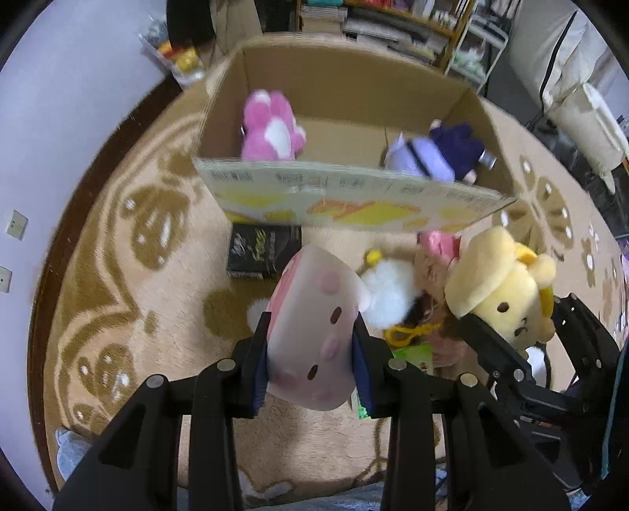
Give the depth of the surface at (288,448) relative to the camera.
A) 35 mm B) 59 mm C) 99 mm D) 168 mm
D) 168 mm
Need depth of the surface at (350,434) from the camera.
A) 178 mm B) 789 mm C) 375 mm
A) 178 mm
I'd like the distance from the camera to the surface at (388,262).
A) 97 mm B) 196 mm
B) 196 mm
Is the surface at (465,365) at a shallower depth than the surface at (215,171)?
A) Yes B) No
B) No
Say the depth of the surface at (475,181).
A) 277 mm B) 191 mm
B) 191 mm
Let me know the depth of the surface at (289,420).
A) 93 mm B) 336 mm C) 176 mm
C) 176 mm
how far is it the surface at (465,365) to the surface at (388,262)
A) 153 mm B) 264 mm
A) 153 mm
